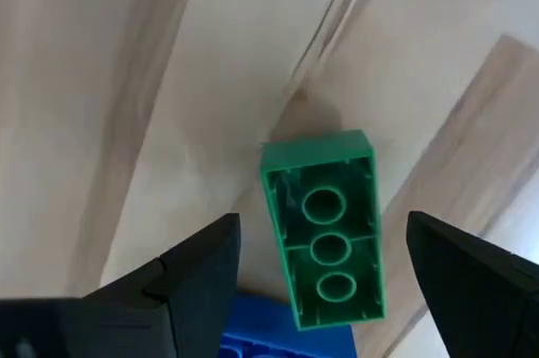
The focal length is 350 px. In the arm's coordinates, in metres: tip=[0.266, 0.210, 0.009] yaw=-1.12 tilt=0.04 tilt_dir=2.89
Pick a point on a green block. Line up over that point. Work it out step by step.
Green block: pixel (317, 171)
Spot straight below the gripper: (328, 225)
Offset right in the picture ~ -0.004 m
Offset up in the picture ~ 0.019 m
Picture right, in the arm's axes = (cos(yaw), sin(yaw)) = (cos(-1.12), sin(-1.12)) = (0.436, -0.900)
Picture up, in the arm's axes = (-sin(yaw), cos(yaw)) = (0.900, 0.436)
Move = offset right * picture right + offset up * picture up = -0.004 * (0.436, -0.900) + 0.019 * (0.900, 0.436) = (0.015, 0.012) m
Goal = tip + move = (0.266, 0.210) + (0.015, 0.012) = (0.281, 0.222) m
Distance to move = sqrt(0.015**2 + 0.012**2) = 0.019 m
Lined up before moving (within 0.02 m)? 0.019 < 0.02, so yes
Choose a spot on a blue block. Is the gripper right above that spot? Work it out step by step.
Blue block: pixel (263, 336)
Spot straight below the gripper: (328, 225)
Offset right in the picture ~ -0.022 m
Offset up in the picture ~ -0.045 m
Picture right, in the arm's axes = (cos(yaw), sin(yaw)) = (cos(-1.12), sin(-1.12)) = (0.436, -0.900)
Picture up, in the arm's axes = (-sin(yaw), cos(yaw)) = (0.900, 0.436)
Move = offset right * picture right + offset up * picture up = -0.022 * (0.436, -0.900) + (-0.045) * (0.900, 0.436) = (-0.050, 0.000) m
Goal = tip + move = (0.266, 0.210) + (-0.050, 0.000) = (0.216, 0.210) m
Distance to move = sqrt((-0.050)**2 + 0.000**2) = 0.050 m
Lined up (within 0.02 m)? 0.050 >= 0.02, so no
